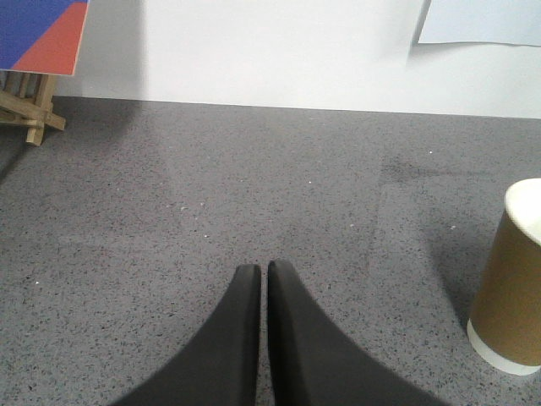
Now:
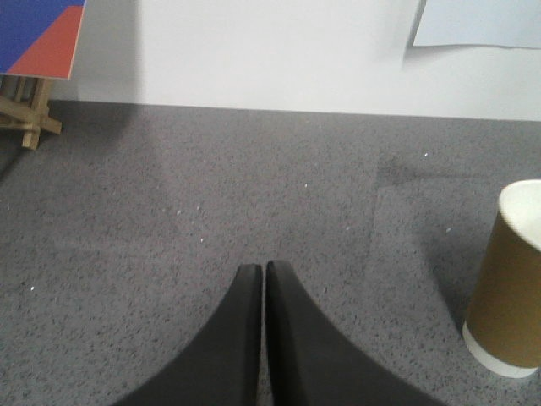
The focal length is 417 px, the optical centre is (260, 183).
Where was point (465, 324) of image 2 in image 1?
[469, 321]
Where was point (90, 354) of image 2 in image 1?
[94, 349]
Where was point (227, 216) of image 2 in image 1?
[231, 213]
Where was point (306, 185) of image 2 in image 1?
[310, 182]
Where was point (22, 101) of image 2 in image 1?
[26, 97]
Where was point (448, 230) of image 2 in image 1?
[452, 228]
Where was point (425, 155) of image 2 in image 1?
[430, 152]
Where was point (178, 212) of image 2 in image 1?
[182, 208]
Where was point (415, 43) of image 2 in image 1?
[420, 41]
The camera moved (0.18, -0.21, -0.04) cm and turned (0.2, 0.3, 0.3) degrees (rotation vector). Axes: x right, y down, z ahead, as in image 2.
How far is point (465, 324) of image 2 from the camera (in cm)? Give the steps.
In image 1: (469, 321)
Lens distortion: small
Without the rotation = (469, 321) rotated by (-0.2, -0.3, -0.3) degrees = (467, 321)
Disparity in y = 321 - 324 = -3 px, too small to triangulate
Depth ≈ 34.1 cm
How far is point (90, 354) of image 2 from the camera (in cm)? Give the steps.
In image 1: (94, 349)
Lens distortion: small
Without the rotation = (94, 349) rotated by (-0.2, -0.3, -0.3) degrees = (92, 352)
Disparity in x = 92 - 90 = 2 px, too small to triangulate
Depth ≈ 31.6 cm
